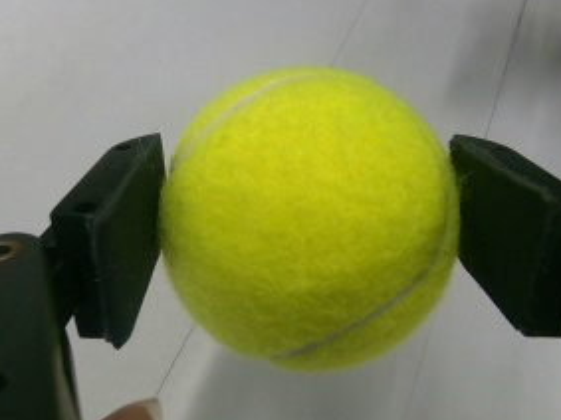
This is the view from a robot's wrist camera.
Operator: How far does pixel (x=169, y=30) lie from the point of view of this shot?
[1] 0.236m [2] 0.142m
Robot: [1] 0.236m
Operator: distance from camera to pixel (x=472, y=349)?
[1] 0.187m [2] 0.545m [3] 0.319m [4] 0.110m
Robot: [1] 0.187m
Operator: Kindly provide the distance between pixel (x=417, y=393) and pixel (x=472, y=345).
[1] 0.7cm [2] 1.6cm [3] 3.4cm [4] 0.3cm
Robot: [3] 3.4cm
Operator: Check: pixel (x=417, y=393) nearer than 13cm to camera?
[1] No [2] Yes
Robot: [1] No
